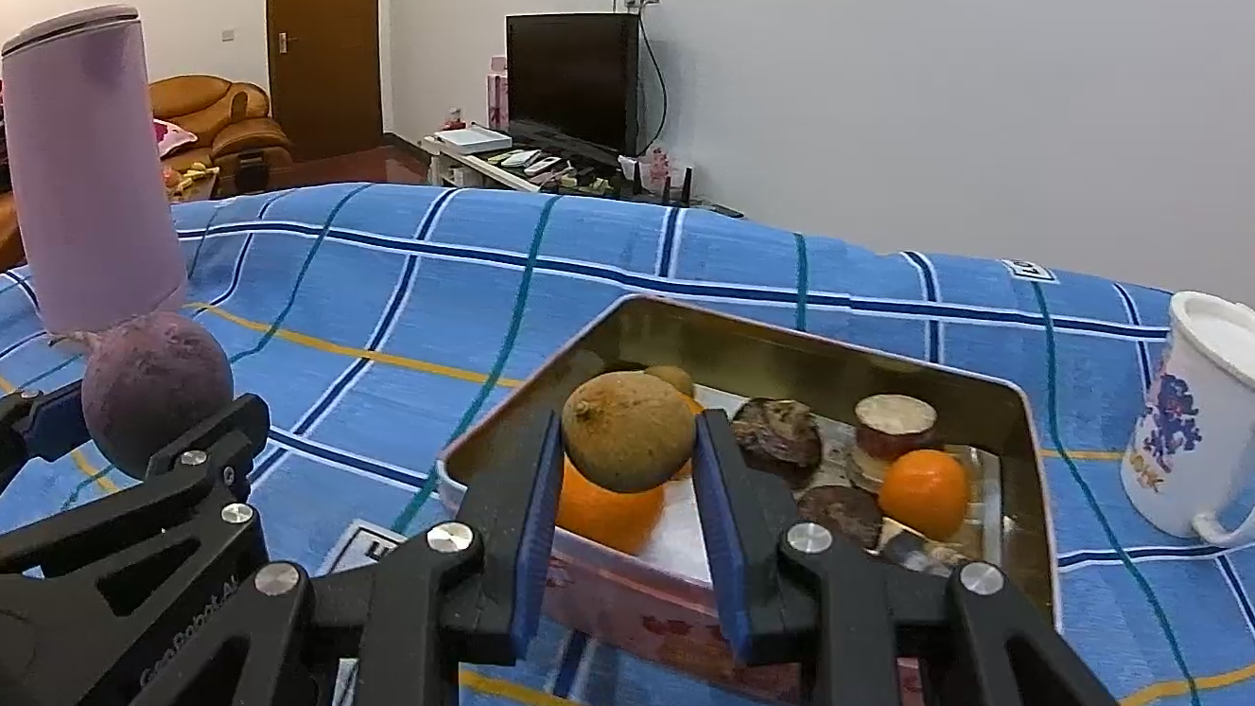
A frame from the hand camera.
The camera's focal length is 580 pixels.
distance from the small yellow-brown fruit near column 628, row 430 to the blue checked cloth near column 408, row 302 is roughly 0.264 m
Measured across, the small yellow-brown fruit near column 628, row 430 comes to 0.026 m.
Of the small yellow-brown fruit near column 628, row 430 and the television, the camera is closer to the small yellow-brown fruit.
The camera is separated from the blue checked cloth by 0.337 m.
